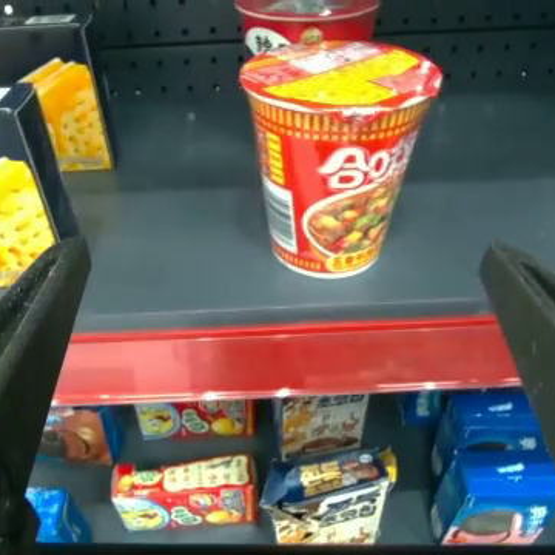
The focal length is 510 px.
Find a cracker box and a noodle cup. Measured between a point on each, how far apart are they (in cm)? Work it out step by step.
Cracker box: pixel (191, 494), depth ≈ 53.9 cm
Noodle cup: pixel (343, 94), depth ≈ 21.6 cm
Gap in the image plane ≈ 32.0 cm
Depth gap = 53.9 - 21.6 = 32.3 cm
Straight-line distance = sqrt(gap in the image plane^2 + depth gap^2) = sqrt(32.0^2 + 32.3^2) = 45.5 cm
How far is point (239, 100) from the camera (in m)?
0.478
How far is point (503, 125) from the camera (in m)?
0.425
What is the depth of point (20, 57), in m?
0.332
